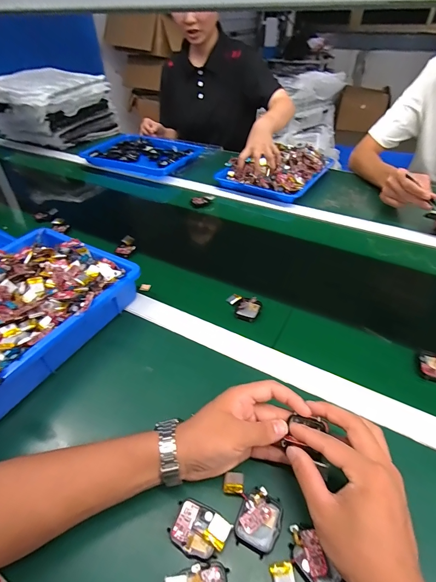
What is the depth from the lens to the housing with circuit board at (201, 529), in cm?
28.2
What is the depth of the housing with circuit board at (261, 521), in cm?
28.8
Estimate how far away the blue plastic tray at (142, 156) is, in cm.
99.9
